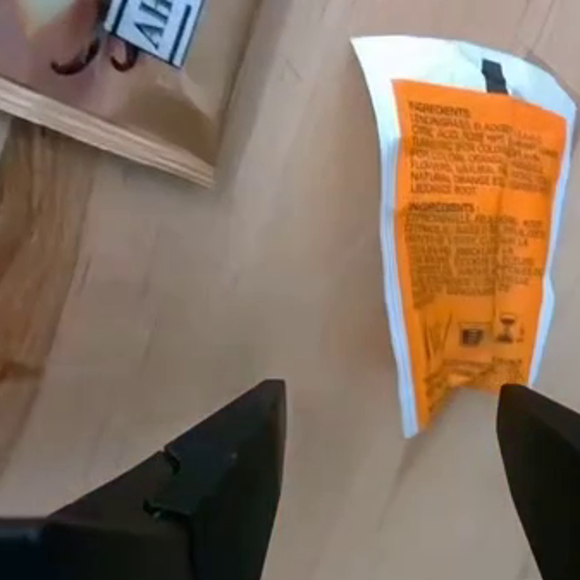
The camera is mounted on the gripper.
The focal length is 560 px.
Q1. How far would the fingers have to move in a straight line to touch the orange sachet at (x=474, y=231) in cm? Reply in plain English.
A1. Looks like 4.3 cm.

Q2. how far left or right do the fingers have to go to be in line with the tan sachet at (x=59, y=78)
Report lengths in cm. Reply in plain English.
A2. Just about 5.4 cm to the left.

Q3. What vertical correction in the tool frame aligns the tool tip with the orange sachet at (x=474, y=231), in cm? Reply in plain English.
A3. You'd move 3.1 cm up.

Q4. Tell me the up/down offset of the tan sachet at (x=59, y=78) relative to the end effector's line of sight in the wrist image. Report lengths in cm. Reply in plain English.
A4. Offset is 6.0 cm up.

